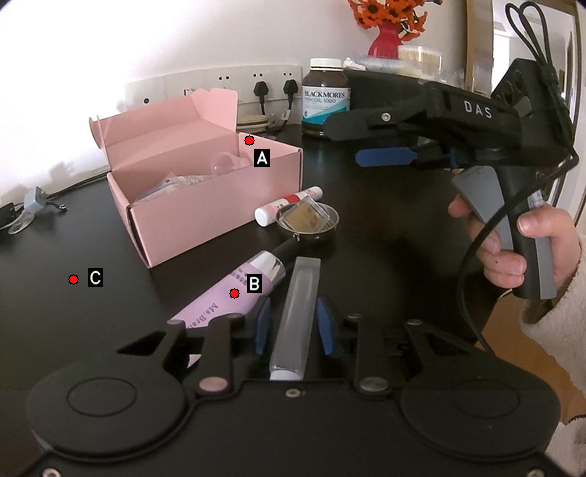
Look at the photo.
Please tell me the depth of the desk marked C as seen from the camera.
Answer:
It's roughly 189mm from the lens.
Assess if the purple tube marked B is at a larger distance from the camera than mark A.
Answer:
No.
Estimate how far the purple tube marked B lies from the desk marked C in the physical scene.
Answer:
It comes to 165mm.
